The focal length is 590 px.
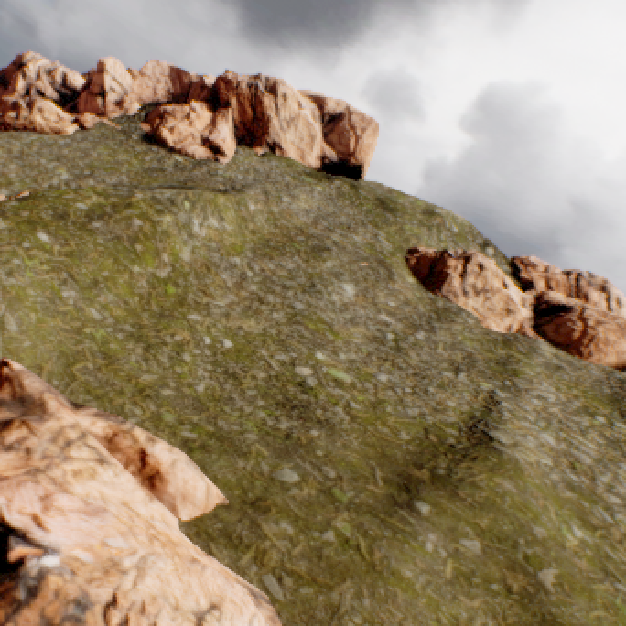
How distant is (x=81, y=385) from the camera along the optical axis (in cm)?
2945

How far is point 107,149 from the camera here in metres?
74.6

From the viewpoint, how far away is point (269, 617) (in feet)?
60.5

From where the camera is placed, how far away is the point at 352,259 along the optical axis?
213 ft

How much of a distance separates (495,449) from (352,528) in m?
13.9

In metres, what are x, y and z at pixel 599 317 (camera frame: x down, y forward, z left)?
(0.84, 63.67, -28.29)

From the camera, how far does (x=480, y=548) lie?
2665 cm

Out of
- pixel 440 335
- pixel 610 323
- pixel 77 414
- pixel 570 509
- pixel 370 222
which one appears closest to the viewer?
pixel 77 414

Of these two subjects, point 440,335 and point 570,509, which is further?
point 440,335

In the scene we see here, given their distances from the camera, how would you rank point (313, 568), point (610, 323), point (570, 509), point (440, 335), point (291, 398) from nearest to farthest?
point (313, 568) → point (570, 509) → point (291, 398) → point (440, 335) → point (610, 323)

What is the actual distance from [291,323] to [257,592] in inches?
1132

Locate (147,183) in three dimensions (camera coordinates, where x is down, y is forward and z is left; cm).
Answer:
(-1477, 6745, 1940)

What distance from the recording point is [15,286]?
106 feet

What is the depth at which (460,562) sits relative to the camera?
82.8 ft

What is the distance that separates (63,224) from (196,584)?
35.4 metres

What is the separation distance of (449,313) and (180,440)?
127 feet

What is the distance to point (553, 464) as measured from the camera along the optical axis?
121ft

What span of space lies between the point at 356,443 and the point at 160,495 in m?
13.4

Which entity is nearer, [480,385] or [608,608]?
[608,608]

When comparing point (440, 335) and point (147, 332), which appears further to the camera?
point (440, 335)

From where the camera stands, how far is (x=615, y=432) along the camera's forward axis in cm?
4578

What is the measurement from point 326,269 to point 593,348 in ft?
87.9

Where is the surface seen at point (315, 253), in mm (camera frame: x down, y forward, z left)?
(-5969, 62444, 49)
